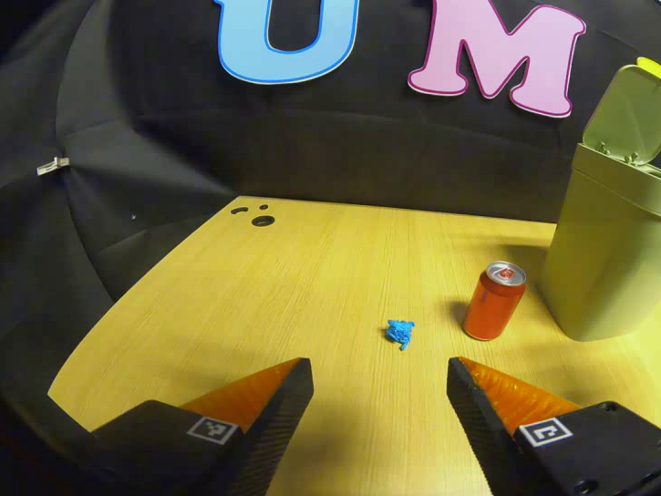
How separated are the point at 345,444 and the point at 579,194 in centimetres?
47.2

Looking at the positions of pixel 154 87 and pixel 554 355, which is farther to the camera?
pixel 154 87

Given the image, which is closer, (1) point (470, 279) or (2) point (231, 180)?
(1) point (470, 279)

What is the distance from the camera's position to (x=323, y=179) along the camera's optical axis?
0.665 meters

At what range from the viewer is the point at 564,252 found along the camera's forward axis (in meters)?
0.347

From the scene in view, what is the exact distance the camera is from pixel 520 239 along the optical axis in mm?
576

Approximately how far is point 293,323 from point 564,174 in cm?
67.6

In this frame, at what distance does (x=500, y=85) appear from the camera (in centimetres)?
41.1

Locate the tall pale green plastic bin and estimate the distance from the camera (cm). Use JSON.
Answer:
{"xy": [627, 258], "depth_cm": 20.7}

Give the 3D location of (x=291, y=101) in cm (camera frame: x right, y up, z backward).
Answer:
(-9.3, 33.9, -53.2)

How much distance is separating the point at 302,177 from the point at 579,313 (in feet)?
2.103

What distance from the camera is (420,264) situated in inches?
20.15

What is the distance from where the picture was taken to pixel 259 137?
60.8cm

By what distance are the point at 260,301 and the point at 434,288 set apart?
28.0cm

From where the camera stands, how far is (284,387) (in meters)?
0.118

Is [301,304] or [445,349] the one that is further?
[301,304]

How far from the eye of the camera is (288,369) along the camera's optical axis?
13.7cm

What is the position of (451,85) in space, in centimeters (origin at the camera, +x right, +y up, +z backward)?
(22.0, 35.6, -44.2)

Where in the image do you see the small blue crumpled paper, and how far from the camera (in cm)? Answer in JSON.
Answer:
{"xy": [400, 334], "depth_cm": 35.5}

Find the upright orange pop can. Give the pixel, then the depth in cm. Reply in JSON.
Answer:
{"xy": [493, 301], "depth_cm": 30.9}

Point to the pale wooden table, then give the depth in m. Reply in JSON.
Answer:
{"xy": [305, 281], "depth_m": 0.478}
